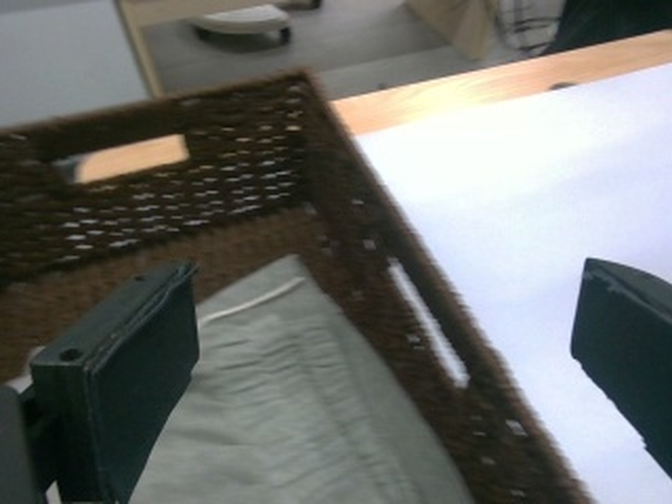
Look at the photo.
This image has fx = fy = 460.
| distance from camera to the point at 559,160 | 43 centimeters |
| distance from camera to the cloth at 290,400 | 25 centimeters |
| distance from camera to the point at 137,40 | 131 centimeters |
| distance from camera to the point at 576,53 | 60 centimeters |
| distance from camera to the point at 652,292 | 8 centimeters |
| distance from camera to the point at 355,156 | 25 centimeters |
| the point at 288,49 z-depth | 184 centimeters |
